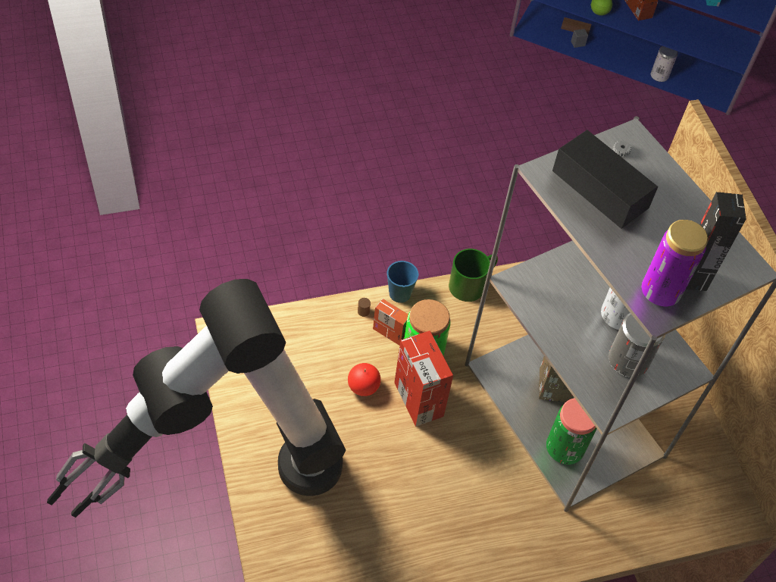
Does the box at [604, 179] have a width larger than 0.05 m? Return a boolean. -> True
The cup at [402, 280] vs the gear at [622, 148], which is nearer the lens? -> The gear.
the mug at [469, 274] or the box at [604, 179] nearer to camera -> The box.
